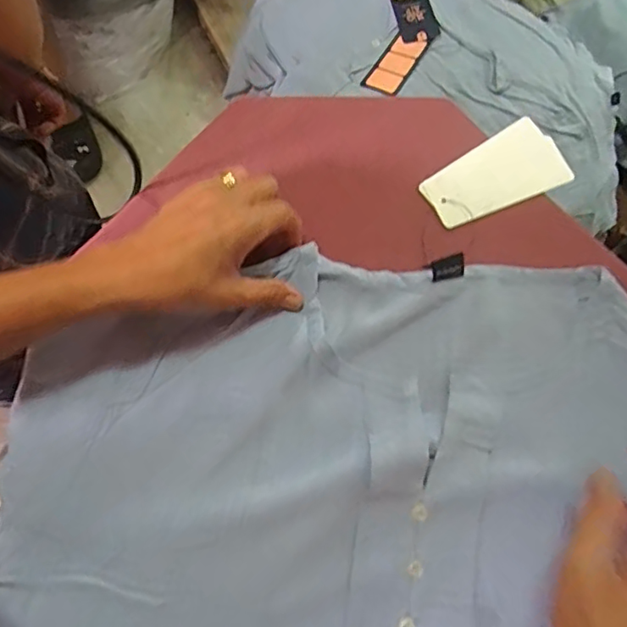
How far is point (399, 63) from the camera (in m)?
0.622
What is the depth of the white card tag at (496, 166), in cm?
43.9
